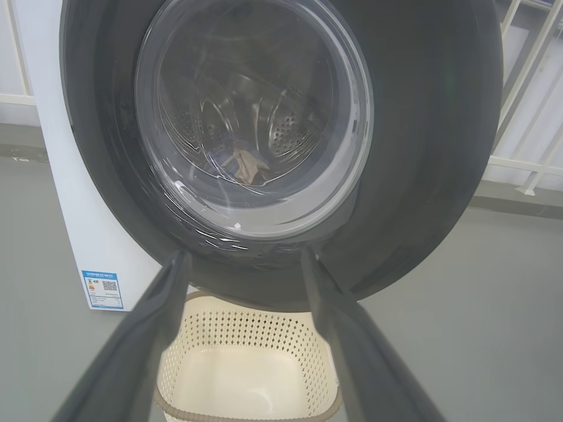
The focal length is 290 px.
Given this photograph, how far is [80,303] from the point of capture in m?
0.608

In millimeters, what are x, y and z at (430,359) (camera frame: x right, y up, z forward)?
(345, -344, 666)

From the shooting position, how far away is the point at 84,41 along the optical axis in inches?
12.49

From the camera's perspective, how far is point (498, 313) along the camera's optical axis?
85.8cm

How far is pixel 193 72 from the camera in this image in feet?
1.320

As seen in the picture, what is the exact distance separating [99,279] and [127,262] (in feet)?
0.262

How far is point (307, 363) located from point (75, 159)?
0.555m

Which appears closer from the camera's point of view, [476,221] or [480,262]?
[480,262]

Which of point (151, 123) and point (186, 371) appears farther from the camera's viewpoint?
point (186, 371)

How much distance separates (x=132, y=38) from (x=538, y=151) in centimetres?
200.7

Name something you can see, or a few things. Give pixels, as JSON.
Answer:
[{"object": "door", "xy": [436, 147]}, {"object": "clothes", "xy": [239, 164]}]

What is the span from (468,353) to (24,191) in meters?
1.470

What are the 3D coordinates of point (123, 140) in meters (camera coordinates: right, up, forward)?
(-0.226, 0.101, 0.396)

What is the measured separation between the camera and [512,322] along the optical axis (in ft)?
2.737

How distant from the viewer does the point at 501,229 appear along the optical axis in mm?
1393

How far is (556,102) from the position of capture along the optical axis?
149.1 centimetres

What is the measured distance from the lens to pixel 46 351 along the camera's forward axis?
1.639 ft

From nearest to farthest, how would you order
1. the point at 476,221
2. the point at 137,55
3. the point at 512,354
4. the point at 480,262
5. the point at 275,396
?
1. the point at 137,55
2. the point at 275,396
3. the point at 512,354
4. the point at 480,262
5. the point at 476,221
